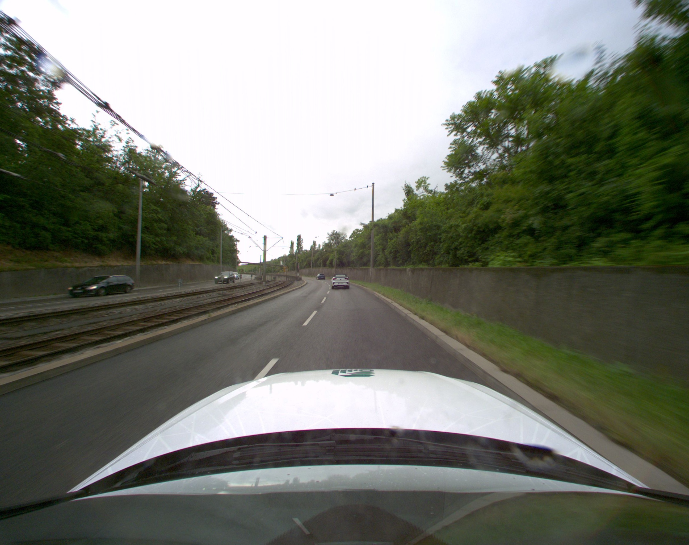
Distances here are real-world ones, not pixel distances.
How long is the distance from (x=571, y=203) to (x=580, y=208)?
0.36 metres

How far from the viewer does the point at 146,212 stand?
29.5m

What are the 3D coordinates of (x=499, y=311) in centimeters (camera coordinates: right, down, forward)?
(343, 91, 589)

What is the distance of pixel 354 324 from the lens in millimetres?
7515

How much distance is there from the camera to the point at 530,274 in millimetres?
4982

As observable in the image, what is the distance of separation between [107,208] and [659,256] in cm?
3480

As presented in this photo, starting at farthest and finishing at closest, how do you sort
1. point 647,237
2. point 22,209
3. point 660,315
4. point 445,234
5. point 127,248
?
point 127,248
point 22,209
point 445,234
point 647,237
point 660,315

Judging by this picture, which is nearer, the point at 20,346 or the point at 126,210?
the point at 20,346

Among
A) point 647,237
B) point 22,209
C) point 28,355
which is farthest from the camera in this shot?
point 22,209

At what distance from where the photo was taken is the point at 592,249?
5.45 metres

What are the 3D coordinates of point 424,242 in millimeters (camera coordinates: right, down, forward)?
(4449, -1647, 15246)

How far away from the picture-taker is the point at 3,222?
17.3 m

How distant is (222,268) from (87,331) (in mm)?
57415

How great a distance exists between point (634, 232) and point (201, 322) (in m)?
10.6

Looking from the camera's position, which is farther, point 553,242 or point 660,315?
point 553,242

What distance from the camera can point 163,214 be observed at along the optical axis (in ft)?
111

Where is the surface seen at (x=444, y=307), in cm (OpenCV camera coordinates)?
(318, 121, 863)

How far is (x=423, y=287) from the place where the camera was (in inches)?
466

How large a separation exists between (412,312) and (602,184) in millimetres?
5458

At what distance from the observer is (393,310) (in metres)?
10.1

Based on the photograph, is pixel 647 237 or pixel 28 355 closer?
pixel 647 237

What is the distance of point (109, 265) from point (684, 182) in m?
33.7

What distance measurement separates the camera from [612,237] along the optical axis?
189 inches
